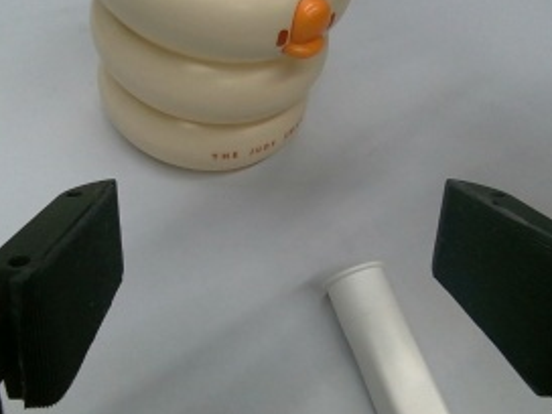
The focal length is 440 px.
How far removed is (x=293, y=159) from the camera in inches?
9.06

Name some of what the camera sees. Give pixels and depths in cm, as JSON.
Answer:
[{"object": "small orange beak", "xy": [303, 27], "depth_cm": 14.6}]

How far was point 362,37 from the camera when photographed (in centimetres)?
30.0

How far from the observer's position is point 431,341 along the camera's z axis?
0.193 meters

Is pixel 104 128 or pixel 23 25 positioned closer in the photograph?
pixel 104 128

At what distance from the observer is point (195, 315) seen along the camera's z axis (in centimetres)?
17.6

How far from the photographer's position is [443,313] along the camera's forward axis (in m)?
0.202

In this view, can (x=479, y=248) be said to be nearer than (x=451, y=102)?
Yes

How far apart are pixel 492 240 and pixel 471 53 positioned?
272mm

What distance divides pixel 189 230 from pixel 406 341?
0.100 m

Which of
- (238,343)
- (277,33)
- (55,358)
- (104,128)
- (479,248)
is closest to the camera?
(55,358)

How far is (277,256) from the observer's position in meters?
0.198

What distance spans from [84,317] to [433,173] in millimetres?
212

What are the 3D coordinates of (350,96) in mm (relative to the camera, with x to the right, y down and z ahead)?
(44, -66, 266)

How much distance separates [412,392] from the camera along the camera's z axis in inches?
6.21

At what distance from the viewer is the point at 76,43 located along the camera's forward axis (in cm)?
24.0

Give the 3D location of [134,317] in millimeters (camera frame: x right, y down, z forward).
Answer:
(-55, 43, 169)

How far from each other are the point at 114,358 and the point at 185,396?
0.030 m
